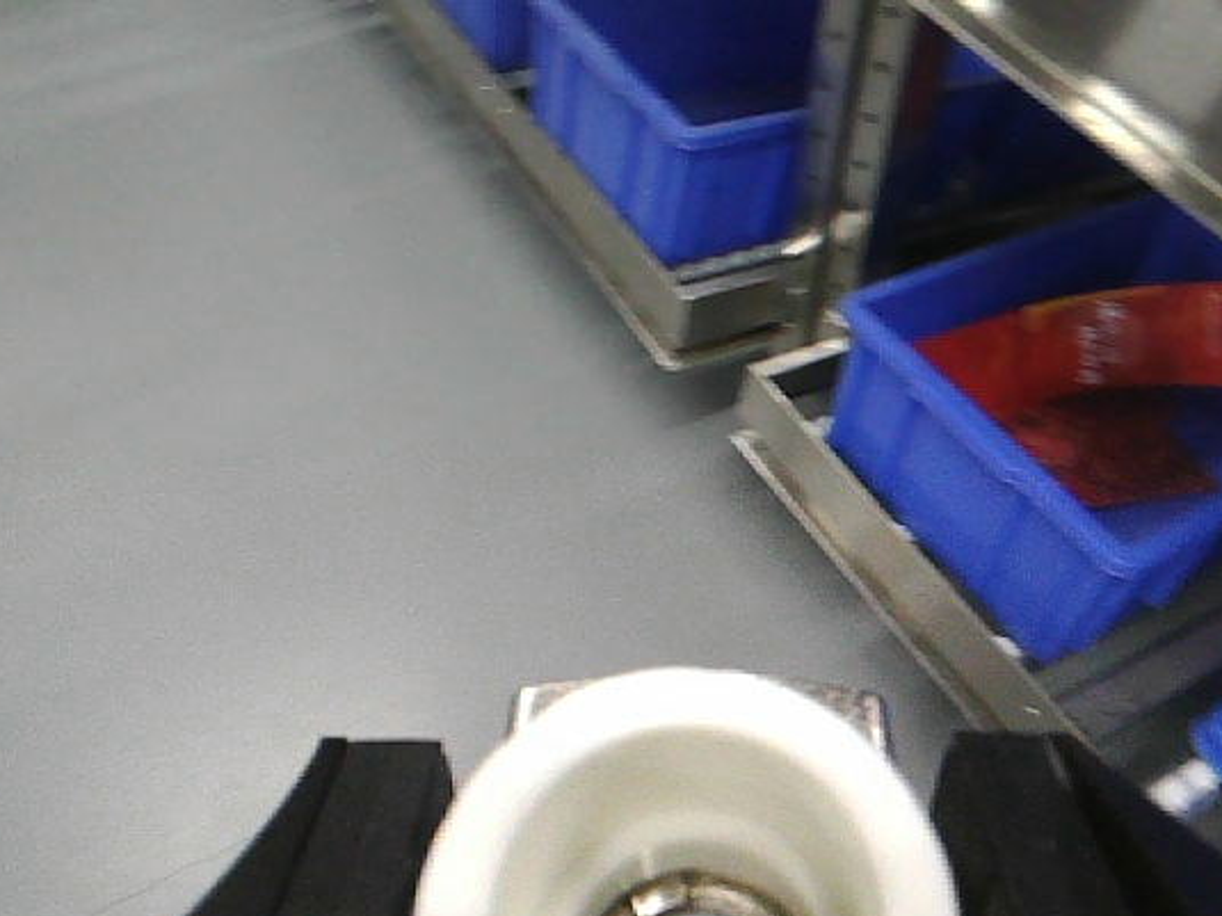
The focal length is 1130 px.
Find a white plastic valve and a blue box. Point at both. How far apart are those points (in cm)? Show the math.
White plastic valve: at (656, 775), depth ≈ 12.5 cm
Blue box: at (1056, 569), depth ≈ 96.9 cm
Offset in the image plane ≈ 31.5 cm
Depth offset = 96.9 - 12.5 = 84.4 cm
Distance = √(offset in the image plane² + depth offset²) = √(31.5² + 84.4²) = 90.1 cm
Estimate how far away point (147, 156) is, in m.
1.88
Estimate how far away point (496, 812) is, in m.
0.11
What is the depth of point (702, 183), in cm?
119.3
